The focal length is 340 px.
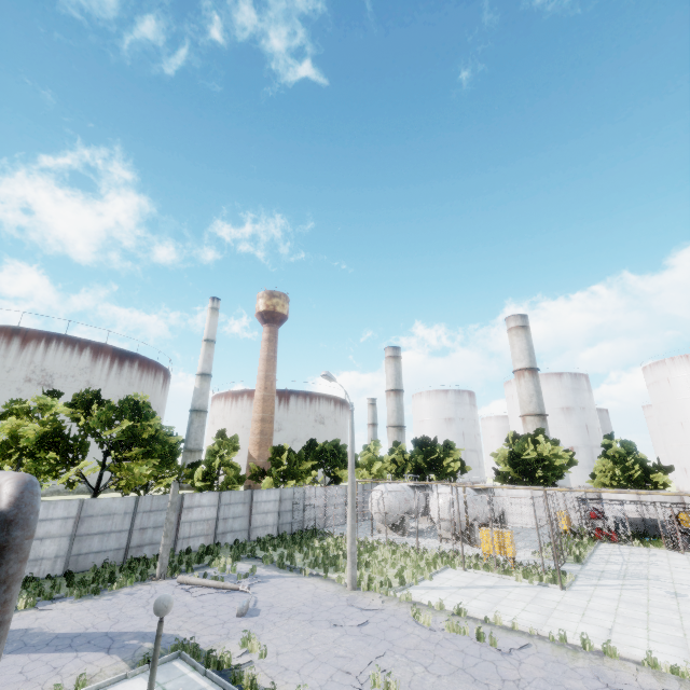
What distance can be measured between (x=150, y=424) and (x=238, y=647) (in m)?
15.4

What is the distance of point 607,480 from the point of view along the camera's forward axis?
33156 mm

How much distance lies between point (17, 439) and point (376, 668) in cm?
2674

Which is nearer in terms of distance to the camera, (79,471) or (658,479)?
(79,471)

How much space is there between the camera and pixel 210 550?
22750mm

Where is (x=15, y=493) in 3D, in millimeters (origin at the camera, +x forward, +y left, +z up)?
(5926, 5657, -2546)

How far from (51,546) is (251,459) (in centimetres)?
4987

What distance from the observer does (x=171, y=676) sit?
961 centimetres

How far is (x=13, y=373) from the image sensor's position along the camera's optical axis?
212ft

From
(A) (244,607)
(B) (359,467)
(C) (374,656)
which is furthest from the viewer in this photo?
(B) (359,467)

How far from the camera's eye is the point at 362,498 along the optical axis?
125ft

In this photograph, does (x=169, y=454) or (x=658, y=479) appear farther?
(x=658, y=479)

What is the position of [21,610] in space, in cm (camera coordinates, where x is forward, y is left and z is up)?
(1387, 1302, -1068)

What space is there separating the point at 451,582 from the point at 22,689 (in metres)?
16.6

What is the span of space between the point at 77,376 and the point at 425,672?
275 ft

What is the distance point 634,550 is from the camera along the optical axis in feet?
81.7

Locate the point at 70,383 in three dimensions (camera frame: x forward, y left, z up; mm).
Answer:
(69750, 55473, -7738)

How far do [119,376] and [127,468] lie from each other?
67.1 meters

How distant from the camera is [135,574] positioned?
1797 cm

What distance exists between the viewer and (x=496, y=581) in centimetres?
1783

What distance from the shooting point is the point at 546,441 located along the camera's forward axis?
40.0 m

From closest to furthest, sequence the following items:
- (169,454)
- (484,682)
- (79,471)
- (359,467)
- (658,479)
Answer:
(484,682) < (79,471) < (169,454) < (658,479) < (359,467)

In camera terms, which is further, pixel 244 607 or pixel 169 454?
pixel 169 454
